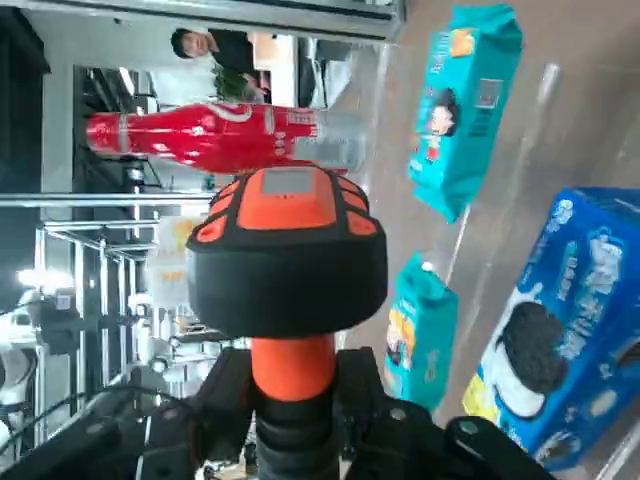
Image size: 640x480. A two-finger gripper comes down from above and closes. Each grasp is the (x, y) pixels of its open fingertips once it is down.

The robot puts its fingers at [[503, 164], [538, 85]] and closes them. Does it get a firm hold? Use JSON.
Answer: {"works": false, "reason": "slips"}

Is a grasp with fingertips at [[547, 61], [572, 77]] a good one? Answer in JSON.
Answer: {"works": true}

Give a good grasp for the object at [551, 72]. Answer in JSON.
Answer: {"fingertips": [[539, 73], [568, 89]]}

